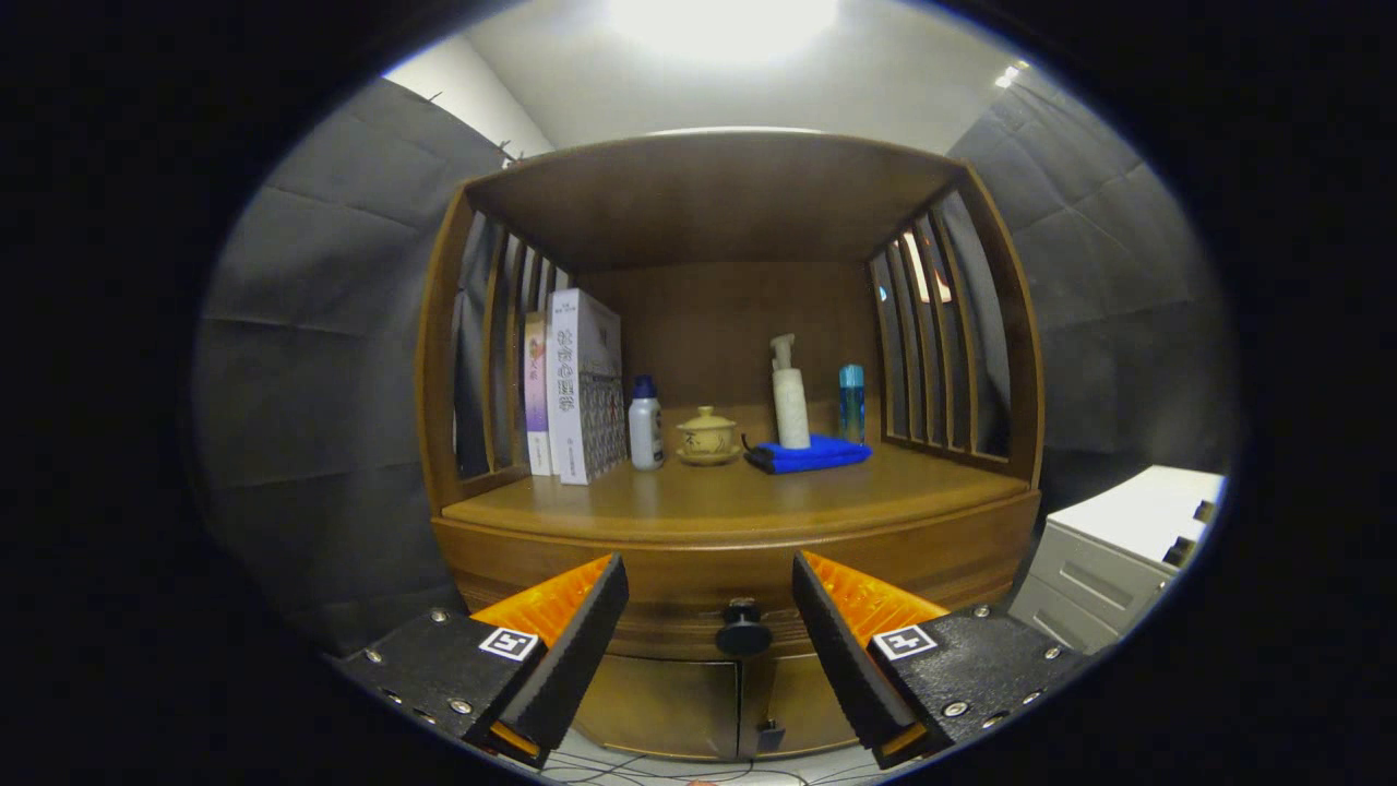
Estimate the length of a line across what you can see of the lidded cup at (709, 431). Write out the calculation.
Physical size: about 6.8 cm
Opposite edges: (680, 431), (733, 431)
Size in pixels = 733 - 680 = 53 px
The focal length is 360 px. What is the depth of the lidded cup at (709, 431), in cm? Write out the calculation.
Depth = focal length * physical size / size in pixels = 360 * 6.8 / 53 = 46.2 cm
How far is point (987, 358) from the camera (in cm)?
85.7
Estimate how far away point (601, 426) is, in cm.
43.3
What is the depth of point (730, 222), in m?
0.413
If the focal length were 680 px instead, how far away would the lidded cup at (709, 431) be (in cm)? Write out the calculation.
Depth = focal length * physical size / size in pixels = 680 * 6.8 / 53 = 87.2 cm
